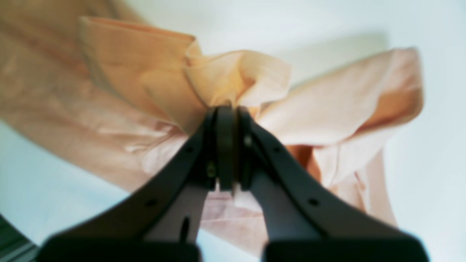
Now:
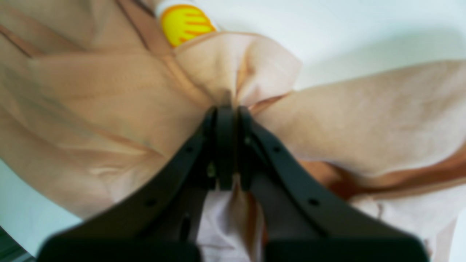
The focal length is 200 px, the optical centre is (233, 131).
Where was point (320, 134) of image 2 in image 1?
hidden
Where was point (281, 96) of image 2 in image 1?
hidden
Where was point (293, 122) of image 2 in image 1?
hidden
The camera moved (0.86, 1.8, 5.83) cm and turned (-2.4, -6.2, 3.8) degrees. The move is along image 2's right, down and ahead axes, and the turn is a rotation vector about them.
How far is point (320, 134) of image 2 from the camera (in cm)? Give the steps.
Match in image 1: hidden, so can't triangulate
Estimated depth ~ 12.2 cm
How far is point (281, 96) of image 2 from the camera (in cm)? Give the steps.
Match in image 1: hidden, so can't triangulate
Estimated depth ~ 12.6 cm
